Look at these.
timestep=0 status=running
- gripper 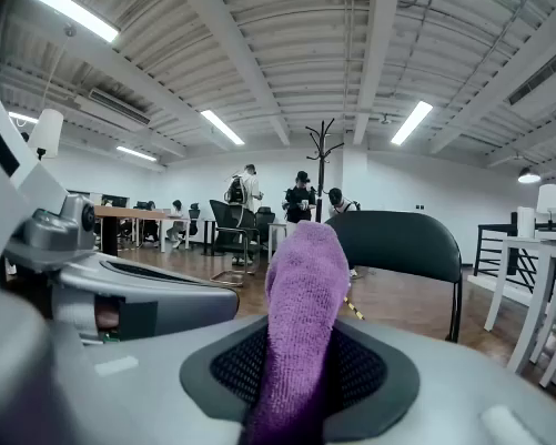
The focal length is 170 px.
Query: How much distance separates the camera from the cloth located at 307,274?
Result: about 8cm
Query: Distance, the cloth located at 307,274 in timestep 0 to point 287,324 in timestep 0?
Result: about 3cm
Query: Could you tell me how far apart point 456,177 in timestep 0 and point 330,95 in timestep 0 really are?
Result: about 334cm
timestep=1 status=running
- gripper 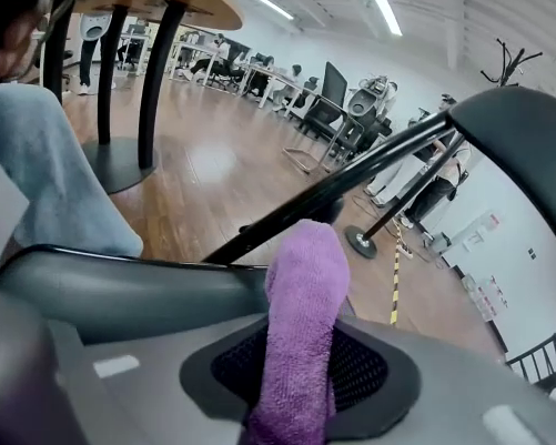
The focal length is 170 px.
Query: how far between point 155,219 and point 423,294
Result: about 181cm
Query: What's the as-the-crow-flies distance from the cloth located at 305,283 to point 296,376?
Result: about 5cm
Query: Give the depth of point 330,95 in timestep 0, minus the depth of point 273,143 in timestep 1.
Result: 48cm
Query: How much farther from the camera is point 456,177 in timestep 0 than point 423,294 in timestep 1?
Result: 148cm
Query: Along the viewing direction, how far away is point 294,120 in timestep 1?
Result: about 381cm
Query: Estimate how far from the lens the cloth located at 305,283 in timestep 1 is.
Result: about 8cm
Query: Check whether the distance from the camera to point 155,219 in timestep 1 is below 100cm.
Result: yes
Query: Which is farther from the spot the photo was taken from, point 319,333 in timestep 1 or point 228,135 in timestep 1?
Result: point 228,135 in timestep 1
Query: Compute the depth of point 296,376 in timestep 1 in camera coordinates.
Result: about 6cm
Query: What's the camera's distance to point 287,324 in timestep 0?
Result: about 7cm
